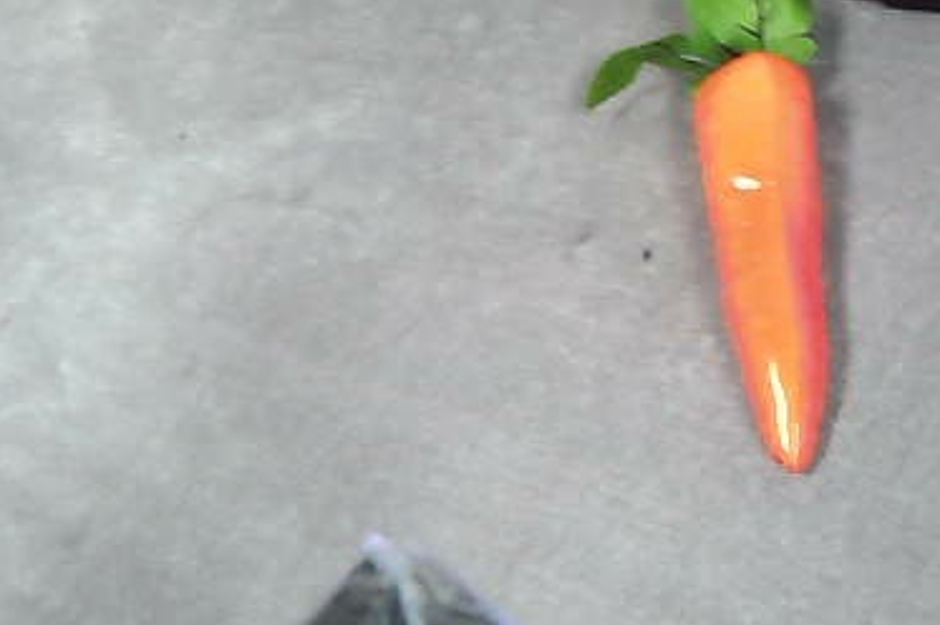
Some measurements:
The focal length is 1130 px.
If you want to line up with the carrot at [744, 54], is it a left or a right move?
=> Right, I think.
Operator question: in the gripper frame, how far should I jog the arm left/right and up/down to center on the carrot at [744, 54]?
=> It's 0.120 m right and 0.028 m up in the gripper's frame.
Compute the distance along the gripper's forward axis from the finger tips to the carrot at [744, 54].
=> Something like 0.290 m.
